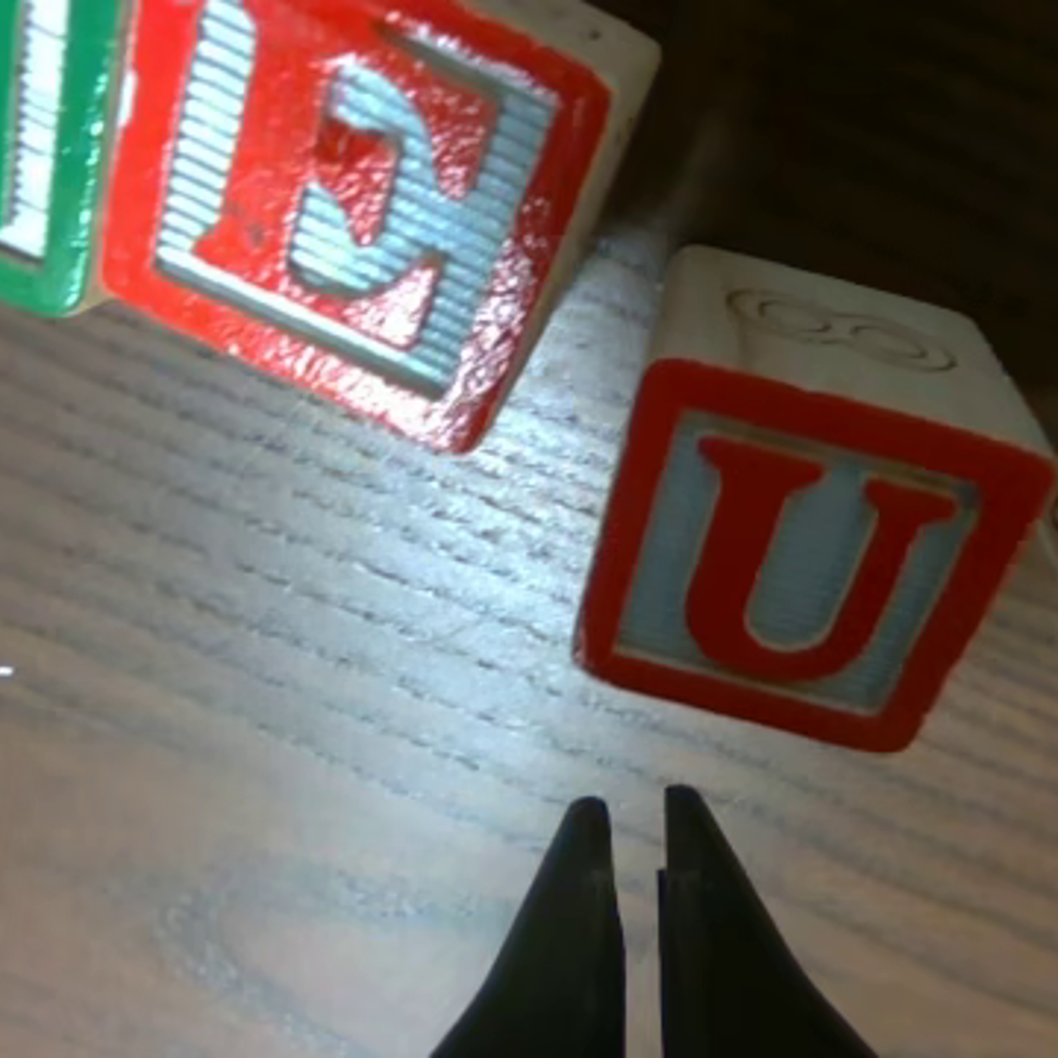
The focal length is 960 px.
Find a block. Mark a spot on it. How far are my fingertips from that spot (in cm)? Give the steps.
Where the fingertips would meet: pixel (608, 874), depth ≈ 9.5 cm
Block: pixel (833, 483), depth ≈ 6.8 cm
Ahead = object depth − fingertip depth = 6.8 − 9.5 = -2.7 cm
Right of the fingertips ≈ 1.6 cm
Down from the fingertips ≈ -3.8 cm
Distance = √(ahead² + right² + down²) = √((-2.7)² + 1.6² + (-3.8)²) = 4.9 cm
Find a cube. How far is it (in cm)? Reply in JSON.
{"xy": [368, 157], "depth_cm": 6.1}
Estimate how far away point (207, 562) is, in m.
0.118
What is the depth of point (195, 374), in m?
0.105
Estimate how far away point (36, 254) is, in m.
0.067
